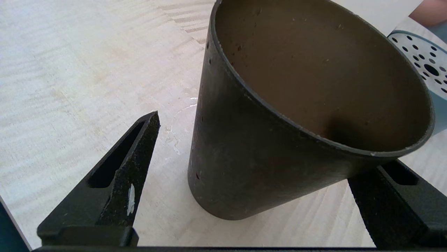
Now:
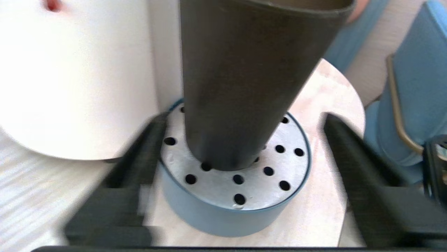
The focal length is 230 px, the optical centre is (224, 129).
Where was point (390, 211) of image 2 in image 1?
on the gripper
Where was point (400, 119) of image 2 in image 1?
out of view
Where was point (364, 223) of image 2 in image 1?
on the gripper
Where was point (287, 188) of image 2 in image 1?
out of view
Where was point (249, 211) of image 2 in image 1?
out of view
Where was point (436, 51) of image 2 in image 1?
out of view
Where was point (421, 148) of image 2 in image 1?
out of view
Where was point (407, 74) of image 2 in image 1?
out of view
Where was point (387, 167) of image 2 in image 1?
on the gripper
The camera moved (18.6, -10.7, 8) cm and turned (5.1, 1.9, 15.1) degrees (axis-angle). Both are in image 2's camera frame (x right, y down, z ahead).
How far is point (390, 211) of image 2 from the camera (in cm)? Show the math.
Match in image 1: it moves with the camera, so can't triangulate
Depth by eye: about 6.9 cm
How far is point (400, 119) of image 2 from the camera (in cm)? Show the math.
Match in image 1: out of view, so can't triangulate
Depth by eye: about 59.8 cm
